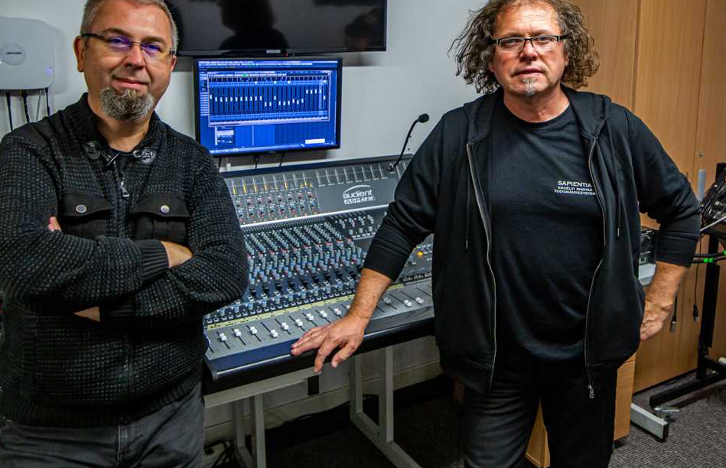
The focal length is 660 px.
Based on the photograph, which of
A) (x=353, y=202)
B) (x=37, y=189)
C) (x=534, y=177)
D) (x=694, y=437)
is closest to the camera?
(x=37, y=189)

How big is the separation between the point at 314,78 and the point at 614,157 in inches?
46.4

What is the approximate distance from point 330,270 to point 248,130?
66 centimetres

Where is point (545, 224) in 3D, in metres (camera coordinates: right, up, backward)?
(0.46, 0.02, -1.70)

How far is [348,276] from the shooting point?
2.07 meters

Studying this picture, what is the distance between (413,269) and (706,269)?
6.20 ft

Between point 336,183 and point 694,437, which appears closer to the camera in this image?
point 336,183

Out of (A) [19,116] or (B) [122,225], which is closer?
(B) [122,225]

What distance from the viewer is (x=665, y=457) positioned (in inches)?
110

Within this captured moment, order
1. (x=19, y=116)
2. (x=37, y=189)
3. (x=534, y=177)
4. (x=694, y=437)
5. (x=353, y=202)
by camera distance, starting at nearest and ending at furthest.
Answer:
1. (x=37, y=189)
2. (x=534, y=177)
3. (x=19, y=116)
4. (x=353, y=202)
5. (x=694, y=437)

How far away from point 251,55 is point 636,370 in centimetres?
235

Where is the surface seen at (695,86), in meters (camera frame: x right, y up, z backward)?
(1.49, 0.66, -3.01)

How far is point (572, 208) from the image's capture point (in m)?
1.69

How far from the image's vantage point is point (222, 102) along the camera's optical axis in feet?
7.56

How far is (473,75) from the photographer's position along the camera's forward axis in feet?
6.42

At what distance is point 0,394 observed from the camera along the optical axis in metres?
1.50

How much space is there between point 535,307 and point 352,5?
140 centimetres

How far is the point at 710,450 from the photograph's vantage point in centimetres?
286

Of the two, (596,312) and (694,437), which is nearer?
(596,312)

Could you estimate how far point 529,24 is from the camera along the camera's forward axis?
5.66 feet

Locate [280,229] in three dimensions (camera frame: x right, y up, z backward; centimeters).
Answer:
(-28, 2, -224)

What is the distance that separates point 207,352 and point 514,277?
80 centimetres

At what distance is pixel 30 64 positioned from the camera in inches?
78.1
